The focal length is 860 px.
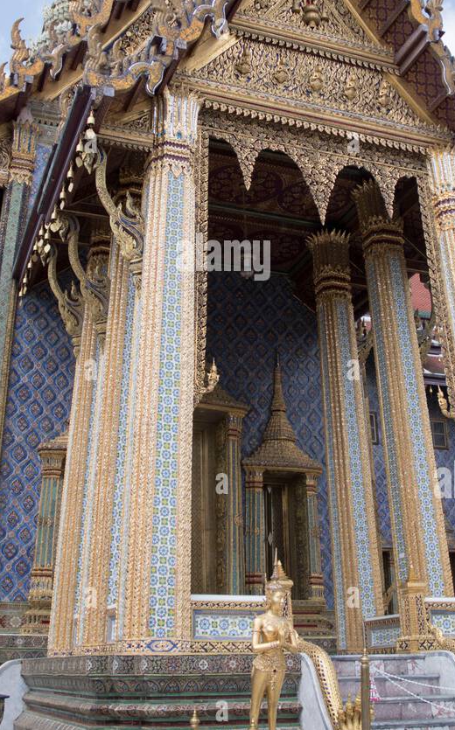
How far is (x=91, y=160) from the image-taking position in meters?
6.46

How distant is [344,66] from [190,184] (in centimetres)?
223

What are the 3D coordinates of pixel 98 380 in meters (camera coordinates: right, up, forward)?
(-1.15, -0.14, 7.71)

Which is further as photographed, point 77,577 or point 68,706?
point 77,577

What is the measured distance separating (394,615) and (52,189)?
4719 mm

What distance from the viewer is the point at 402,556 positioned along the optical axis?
26.0 feet

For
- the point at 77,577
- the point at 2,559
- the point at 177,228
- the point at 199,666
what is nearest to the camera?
the point at 199,666

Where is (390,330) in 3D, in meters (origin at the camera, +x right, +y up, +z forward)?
(1.62, 0.35, 8.55)

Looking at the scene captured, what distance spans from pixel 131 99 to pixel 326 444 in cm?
440

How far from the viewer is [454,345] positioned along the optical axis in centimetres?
730

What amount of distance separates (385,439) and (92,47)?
14.7 feet

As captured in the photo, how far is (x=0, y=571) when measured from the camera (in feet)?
29.2

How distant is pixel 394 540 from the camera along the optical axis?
26.4ft

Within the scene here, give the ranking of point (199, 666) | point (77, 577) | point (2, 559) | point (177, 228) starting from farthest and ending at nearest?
point (2, 559)
point (77, 577)
point (177, 228)
point (199, 666)

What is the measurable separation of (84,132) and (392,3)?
332 cm

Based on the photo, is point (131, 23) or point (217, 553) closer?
point (131, 23)

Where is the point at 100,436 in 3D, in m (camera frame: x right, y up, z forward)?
(-1.05, -0.59, 7.16)

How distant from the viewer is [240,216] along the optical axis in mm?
9525

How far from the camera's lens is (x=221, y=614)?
228 inches

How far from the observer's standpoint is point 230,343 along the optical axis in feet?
32.8

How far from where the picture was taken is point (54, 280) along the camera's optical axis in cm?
838

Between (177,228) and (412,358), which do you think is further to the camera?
(412,358)

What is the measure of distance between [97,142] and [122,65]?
631 millimetres
